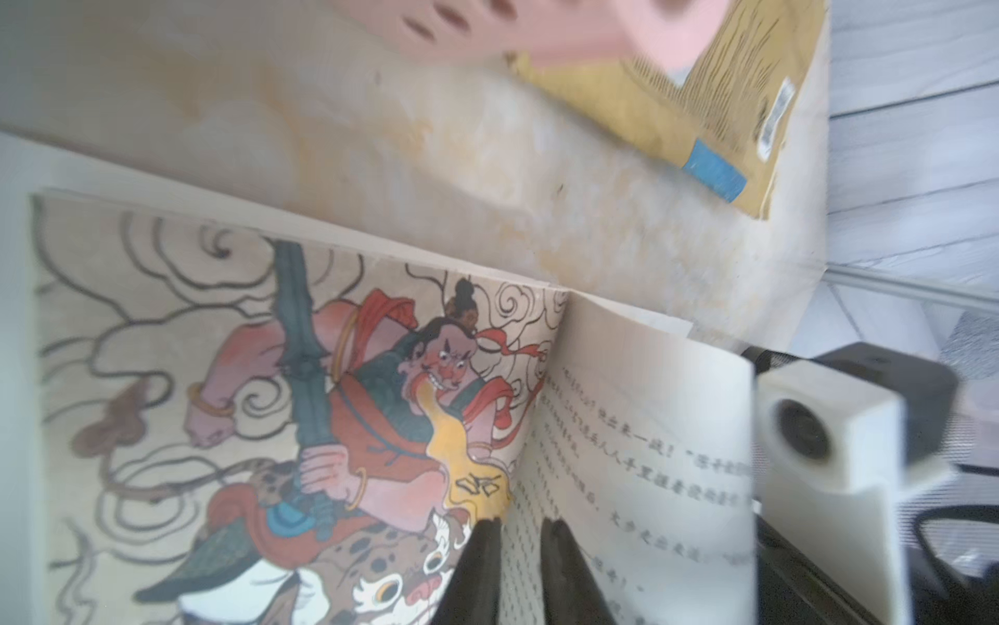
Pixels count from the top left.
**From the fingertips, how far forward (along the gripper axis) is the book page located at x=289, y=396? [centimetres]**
2.6 centimetres

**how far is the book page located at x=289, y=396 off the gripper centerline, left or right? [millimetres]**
left 69 millimetres

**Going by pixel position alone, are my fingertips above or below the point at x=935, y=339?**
below

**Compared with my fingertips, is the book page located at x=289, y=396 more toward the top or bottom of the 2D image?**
top

